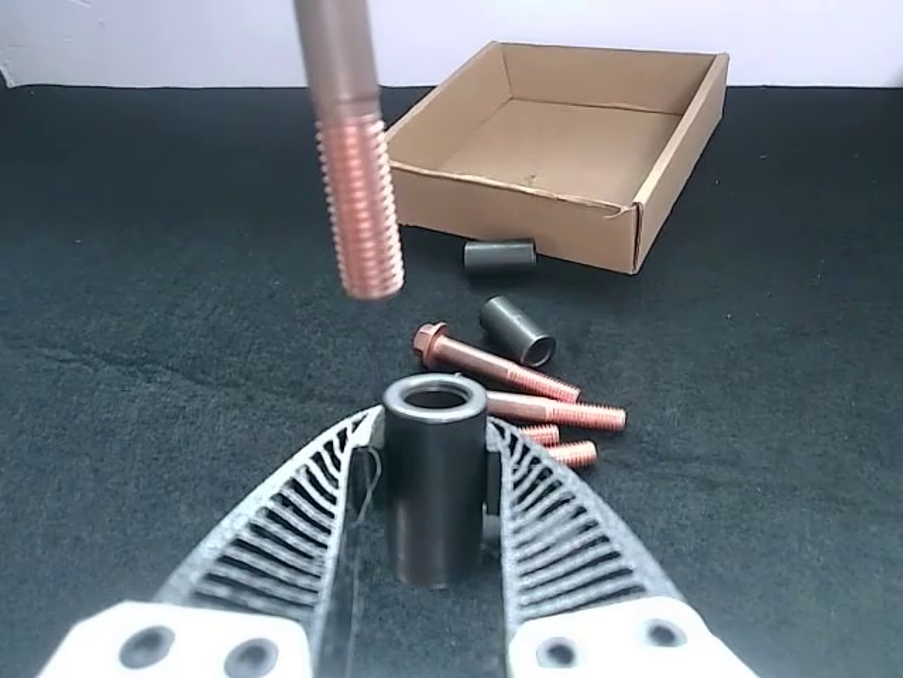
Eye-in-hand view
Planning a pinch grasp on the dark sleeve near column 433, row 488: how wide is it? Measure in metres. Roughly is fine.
0.02 m.
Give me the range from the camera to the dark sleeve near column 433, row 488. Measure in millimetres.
121 mm.
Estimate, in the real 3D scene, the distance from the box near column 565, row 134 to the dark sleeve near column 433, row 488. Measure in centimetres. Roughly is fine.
34 cm.
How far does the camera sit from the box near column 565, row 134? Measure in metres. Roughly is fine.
0.41 m.
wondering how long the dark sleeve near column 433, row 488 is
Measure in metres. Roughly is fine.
0.04 m.
